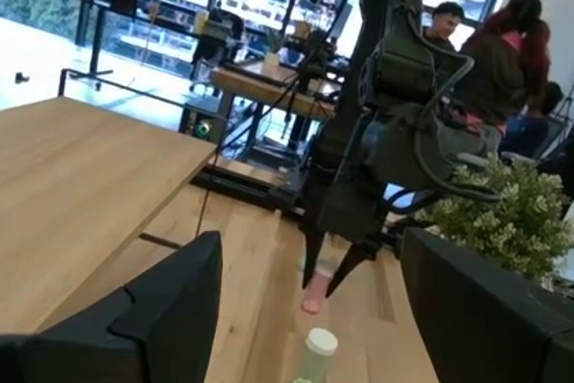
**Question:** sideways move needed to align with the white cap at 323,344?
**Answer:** That's 3.4 cm right.

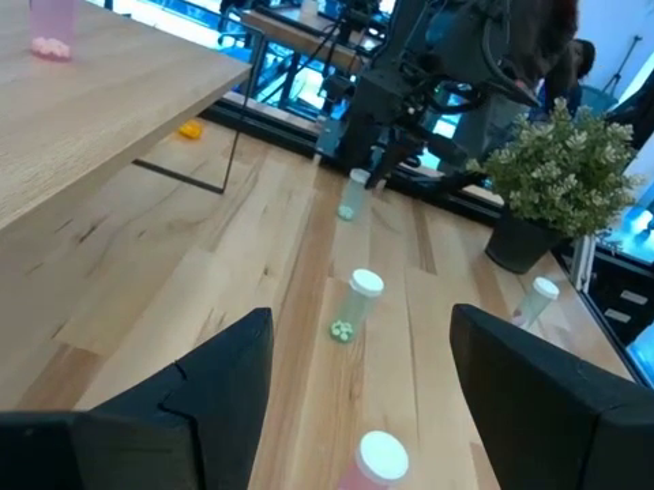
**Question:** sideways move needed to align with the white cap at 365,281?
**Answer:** That's 2.5 cm right.

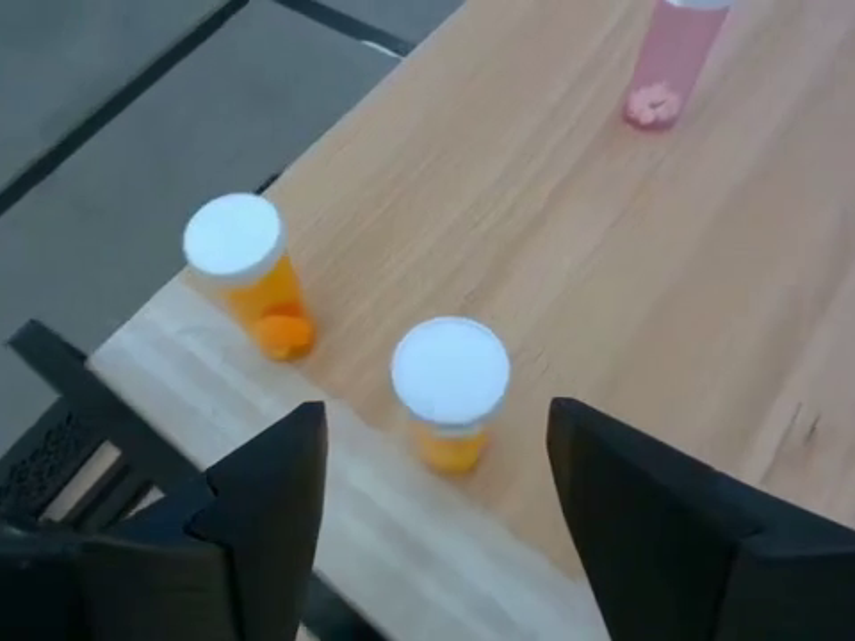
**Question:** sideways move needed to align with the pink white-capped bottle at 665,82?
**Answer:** That's 9.9 cm right.

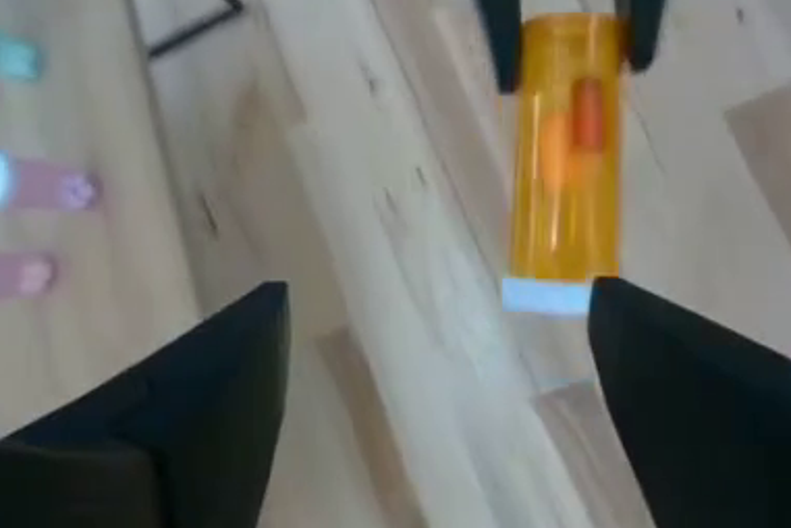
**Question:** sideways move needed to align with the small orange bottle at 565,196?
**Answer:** That's 2.7 cm right.

